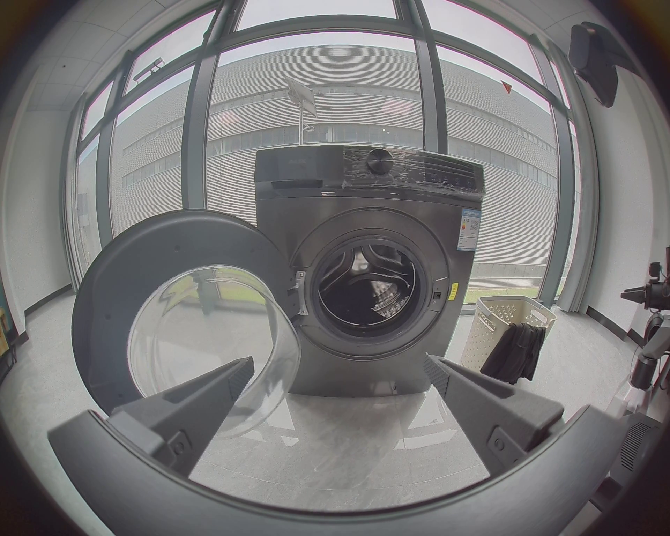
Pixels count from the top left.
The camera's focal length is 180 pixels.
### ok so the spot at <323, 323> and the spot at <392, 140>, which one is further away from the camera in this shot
spot at <392, 140>

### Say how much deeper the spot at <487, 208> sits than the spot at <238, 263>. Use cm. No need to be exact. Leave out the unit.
68

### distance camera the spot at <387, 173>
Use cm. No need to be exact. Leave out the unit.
37

